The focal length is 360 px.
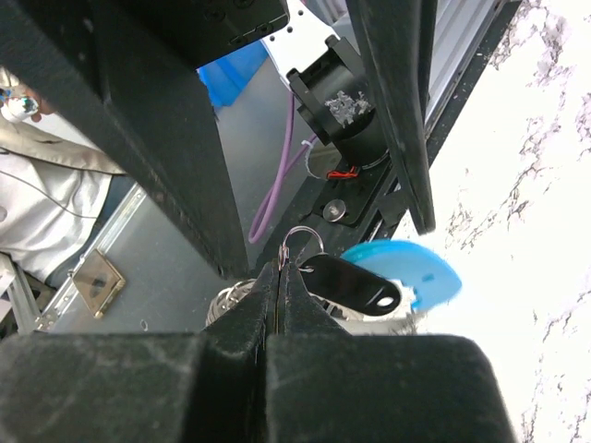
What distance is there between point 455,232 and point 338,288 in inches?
9.22

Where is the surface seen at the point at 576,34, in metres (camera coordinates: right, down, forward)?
(0.293, -0.199, 0.377)

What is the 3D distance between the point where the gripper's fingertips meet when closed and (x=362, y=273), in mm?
34

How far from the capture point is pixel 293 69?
0.34 metres

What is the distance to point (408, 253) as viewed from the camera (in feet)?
0.49

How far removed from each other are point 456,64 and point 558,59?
110 millimetres

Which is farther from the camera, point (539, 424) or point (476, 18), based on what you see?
point (476, 18)

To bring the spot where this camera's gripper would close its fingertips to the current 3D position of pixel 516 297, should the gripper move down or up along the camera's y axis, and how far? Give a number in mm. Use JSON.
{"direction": "down", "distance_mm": 40}

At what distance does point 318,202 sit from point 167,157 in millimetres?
366

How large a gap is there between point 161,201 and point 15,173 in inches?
38.18

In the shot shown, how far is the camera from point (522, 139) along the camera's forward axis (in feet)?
1.16

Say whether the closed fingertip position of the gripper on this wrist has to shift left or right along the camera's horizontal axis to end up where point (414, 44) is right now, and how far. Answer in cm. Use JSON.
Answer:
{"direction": "right", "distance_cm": 3.0}

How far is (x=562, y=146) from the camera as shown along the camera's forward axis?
1.077ft

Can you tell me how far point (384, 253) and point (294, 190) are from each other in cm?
35.1

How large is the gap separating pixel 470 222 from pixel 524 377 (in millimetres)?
138

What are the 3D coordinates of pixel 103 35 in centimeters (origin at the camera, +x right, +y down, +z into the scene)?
(-4.6, -4.5, 8.6)

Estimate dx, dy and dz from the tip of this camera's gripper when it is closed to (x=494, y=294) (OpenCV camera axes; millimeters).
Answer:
(170, 40, 151)

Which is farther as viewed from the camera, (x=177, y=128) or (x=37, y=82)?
(x=177, y=128)

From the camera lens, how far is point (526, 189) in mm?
328

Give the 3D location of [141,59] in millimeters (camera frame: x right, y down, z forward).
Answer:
(-43, -45, 99)

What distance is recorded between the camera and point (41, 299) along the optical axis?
847 mm

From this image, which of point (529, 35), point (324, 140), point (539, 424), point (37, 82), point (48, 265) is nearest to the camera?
point (37, 82)

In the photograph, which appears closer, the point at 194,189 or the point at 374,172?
the point at 194,189

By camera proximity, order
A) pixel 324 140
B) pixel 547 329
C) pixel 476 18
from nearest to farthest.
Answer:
pixel 547 329
pixel 324 140
pixel 476 18

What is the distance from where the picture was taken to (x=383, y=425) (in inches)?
1.14

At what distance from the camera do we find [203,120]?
12.4 cm

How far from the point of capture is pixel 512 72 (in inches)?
15.67
